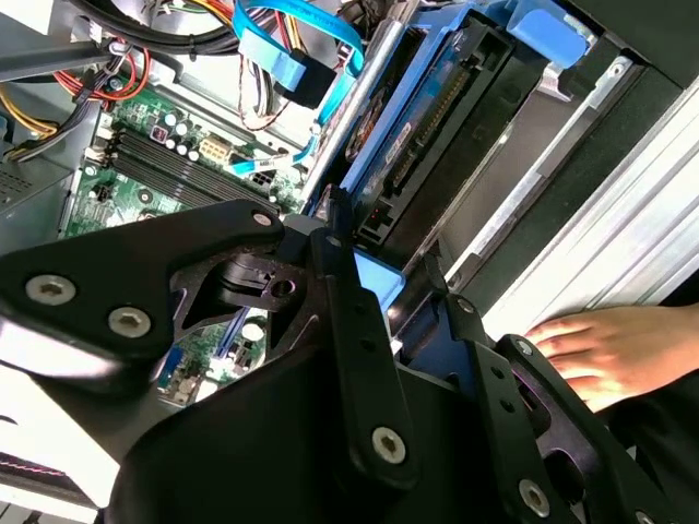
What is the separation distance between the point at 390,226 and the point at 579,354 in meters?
0.338

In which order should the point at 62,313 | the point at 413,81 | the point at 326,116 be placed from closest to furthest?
the point at 62,313
the point at 413,81
the point at 326,116

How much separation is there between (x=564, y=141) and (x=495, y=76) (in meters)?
0.066

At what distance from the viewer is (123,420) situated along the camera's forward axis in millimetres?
63

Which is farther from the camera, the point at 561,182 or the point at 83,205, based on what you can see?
the point at 83,205

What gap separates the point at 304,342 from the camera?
0.096 metres

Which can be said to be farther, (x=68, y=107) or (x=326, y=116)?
(x=68, y=107)

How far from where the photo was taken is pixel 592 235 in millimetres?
383

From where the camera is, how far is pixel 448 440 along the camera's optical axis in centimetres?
7.8

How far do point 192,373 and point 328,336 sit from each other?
0.387 meters

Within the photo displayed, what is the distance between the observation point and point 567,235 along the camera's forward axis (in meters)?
0.383

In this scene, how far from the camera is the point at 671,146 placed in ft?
1.125

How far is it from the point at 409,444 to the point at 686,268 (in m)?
0.452

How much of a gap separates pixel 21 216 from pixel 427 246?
11.73 inches

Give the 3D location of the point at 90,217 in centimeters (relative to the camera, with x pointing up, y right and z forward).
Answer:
(3.5, -21.4, 35.6)

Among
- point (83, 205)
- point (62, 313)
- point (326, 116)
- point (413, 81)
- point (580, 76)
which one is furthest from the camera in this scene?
point (83, 205)

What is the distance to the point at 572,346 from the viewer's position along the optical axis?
40.4 centimetres

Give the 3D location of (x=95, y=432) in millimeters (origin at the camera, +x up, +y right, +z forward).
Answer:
(-24, -36, 60)

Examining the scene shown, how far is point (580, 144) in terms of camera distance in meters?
0.171

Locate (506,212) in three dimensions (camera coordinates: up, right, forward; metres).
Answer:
(0.021, 0.070, 0.191)

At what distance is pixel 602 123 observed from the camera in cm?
16.6

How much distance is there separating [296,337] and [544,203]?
0.433 feet

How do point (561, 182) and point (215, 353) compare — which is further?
point (215, 353)
